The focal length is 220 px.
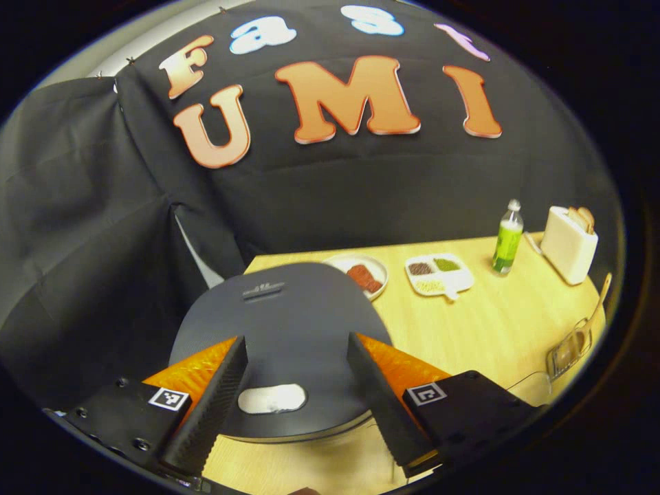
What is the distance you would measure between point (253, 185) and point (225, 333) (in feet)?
2.19

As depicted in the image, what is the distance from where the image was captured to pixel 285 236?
2.699 feet

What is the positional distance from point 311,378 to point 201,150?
901mm

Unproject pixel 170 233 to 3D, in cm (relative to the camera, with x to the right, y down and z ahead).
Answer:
(-72.0, -7.7, 81.1)

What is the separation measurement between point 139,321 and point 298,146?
931mm

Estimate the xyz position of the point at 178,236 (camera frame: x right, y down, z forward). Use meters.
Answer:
(-0.713, -0.061, 0.862)

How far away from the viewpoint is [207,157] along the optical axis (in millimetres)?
689

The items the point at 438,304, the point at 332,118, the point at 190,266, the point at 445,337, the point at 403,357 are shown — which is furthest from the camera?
the point at 190,266

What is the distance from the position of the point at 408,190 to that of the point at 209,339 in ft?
1.98

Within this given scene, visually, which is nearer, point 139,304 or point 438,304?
point 438,304

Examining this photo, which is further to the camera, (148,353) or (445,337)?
(148,353)

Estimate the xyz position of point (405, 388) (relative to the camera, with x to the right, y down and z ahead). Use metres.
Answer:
(0.040, 0.075, 0.080)

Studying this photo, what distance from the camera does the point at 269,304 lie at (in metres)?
0.23

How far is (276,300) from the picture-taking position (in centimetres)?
23.3

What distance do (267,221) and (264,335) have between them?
2.214 feet

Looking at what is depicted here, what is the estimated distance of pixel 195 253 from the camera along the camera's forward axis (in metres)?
1.00

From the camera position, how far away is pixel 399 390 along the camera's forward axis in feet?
0.26

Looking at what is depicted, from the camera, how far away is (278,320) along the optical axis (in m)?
0.20

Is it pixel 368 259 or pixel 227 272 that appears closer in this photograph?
pixel 368 259

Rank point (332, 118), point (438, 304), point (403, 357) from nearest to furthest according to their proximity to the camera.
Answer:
point (403, 357), point (438, 304), point (332, 118)

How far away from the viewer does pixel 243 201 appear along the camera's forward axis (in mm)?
780

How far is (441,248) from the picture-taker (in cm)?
60.1

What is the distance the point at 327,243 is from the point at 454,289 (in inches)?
18.73
